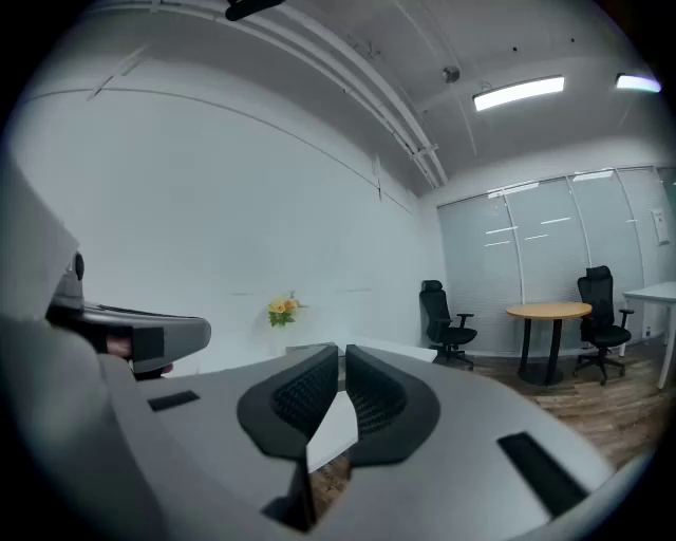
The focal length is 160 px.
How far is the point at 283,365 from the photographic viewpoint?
0.077 meters

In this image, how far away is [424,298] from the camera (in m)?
2.031

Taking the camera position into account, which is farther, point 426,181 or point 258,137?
point 426,181

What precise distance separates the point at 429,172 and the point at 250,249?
2450 millimetres

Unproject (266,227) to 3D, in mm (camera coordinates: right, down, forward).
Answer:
(-374, -209, 739)

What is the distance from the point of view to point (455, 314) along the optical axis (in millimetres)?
2088

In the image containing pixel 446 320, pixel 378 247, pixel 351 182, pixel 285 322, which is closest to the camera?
pixel 285 322

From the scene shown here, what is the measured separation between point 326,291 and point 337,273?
145 millimetres

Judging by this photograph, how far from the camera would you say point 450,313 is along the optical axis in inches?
84.37

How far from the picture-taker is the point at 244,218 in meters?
0.662

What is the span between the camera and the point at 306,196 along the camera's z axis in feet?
3.026

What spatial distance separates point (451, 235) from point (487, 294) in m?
1.019

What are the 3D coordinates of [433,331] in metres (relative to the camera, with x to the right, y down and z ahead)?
(1.215, 0.816, 1.874)

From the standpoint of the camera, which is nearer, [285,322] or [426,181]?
[285,322]

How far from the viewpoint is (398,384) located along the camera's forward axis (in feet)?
0.200

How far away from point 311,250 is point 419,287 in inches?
68.97

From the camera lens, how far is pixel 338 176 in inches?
44.67

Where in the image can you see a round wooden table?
(547, 310)
